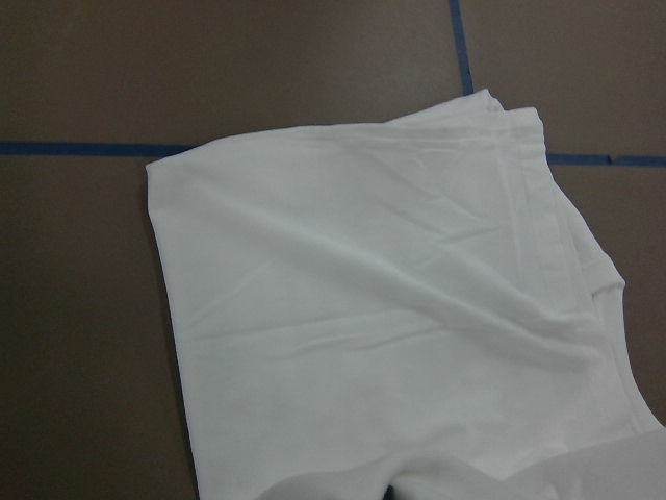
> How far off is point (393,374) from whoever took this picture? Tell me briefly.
The depth of point (393,374) is 0.352 m.
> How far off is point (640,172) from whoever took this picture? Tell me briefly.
The depth of point (640,172) is 0.440 m.
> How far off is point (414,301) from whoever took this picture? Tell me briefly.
The depth of point (414,301) is 0.367 m.
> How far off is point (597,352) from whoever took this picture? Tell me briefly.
The depth of point (597,352) is 0.387 m.
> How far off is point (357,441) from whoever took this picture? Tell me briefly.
The depth of point (357,441) is 0.335 m.
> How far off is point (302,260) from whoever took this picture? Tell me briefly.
The depth of point (302,260) is 0.356 m.
